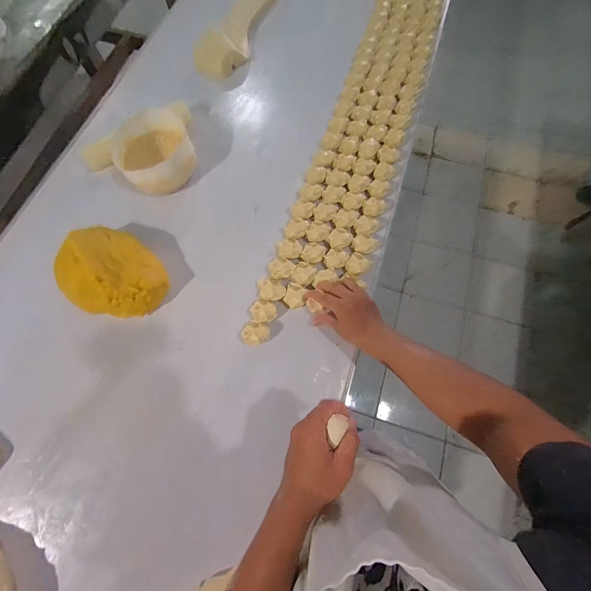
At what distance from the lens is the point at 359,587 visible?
0.887 feet

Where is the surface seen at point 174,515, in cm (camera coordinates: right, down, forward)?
(-20.4, 37.0, 49.6)

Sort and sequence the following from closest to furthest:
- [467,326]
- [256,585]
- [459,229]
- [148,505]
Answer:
1. [256,585]
2. [148,505]
3. [467,326]
4. [459,229]

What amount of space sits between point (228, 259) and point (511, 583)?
59.6cm

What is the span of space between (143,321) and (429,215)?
1.605 m

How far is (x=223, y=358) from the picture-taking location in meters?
0.570

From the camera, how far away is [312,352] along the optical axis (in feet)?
1.915

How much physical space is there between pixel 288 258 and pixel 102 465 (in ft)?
1.665

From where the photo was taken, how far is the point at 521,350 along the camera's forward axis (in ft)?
4.618

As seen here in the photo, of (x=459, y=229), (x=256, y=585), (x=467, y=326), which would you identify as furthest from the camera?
(x=459, y=229)

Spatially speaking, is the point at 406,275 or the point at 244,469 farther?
the point at 406,275

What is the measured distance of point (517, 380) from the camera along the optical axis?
1.375 m

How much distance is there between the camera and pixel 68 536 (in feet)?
1.571

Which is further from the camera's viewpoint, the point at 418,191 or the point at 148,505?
the point at 418,191

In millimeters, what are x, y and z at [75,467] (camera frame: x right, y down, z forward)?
(-383, 299, 514)

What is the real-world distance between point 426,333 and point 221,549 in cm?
122.0

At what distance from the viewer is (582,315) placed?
4.587 ft

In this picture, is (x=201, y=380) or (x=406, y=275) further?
(x=406, y=275)

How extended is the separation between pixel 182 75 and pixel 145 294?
26.52 inches

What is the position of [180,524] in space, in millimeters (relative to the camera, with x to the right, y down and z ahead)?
(-191, 381, 491)

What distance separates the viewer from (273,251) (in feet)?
2.137

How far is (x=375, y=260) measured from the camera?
0.646 m

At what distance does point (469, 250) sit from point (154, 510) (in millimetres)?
1626
